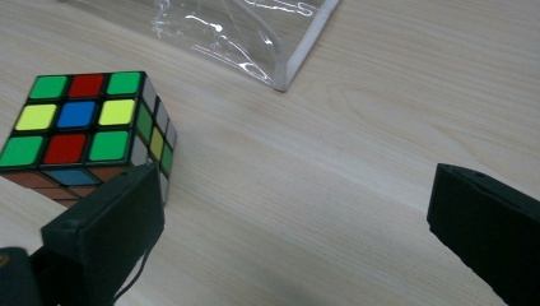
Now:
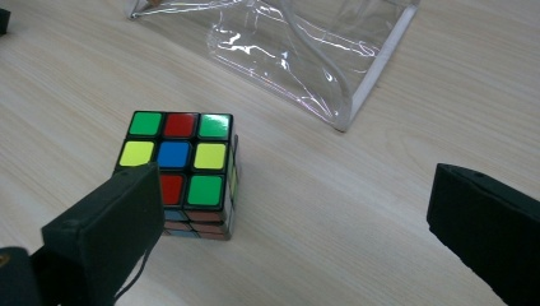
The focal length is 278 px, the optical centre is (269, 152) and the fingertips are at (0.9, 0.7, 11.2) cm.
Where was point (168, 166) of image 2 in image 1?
[70, 126]
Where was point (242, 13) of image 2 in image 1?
out of view
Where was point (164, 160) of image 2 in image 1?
[67, 120]
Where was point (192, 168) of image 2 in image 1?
[97, 126]
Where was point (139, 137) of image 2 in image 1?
[40, 100]
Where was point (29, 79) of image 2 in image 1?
out of view
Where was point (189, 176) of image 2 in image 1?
[92, 134]
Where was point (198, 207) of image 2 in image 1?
[101, 163]
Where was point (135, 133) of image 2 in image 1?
[36, 97]
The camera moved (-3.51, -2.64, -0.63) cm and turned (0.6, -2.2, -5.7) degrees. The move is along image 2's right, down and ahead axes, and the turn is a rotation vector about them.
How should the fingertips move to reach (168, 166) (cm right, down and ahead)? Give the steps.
Match in image 1: (70, 126)
Lens distortion: small
Corrected for the turn = (70, 126) rotated by (-0.6, 2.2, 5.7) degrees = (89, 111)
Disparity in x = 89 - 168 = -79 px
Pixels from centre = 89 - 269 = -180 px
Depth = (focal length * move right - pixels from centre * move ahead) / disparity = (278 * (-3.51) - (-180) * (-0.63)) / (-79) = (-975.78 - 113.4) / (-79) = -1089.18 / (-79) = 13.8 cm
Right of the camera = (x - centre x) * depth / focal length = (168 - 269) * 13.8 / 278 = -5.0 cm
Down from the camera = (y - centre y) * depth / focal length = (166 - 152) * 13.8 / 278 = 0.7 cm
Offset = (right, down, depth) - fingertips = (-5.0, 0.7, 13.8) - (0.9, 0.7, 11.2) = (-5.9, 0.0, 2.6) cm
Would closing now pinch that exact spot? no
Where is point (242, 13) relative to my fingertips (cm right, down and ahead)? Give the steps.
Match in image 1: out of view, so can't triangulate
Estimated depth: about 29.0 cm
Right of the camera = (x - centre x) * depth / focal length = (242 - 269) * 29.0 / 278 = -2.8 cm
Down from the camera = (y - centre y) * depth / focal length = (13 - 152) * 29.0 / 278 = -14.5 cm
Offset = (right, down, depth) - fingertips = (-2.8, -14.5, 29.0) - (0.9, 0.7, 11.2) = (-3.7, -15.2, 17.8) cm
Would closing now pinch that exact spot? no
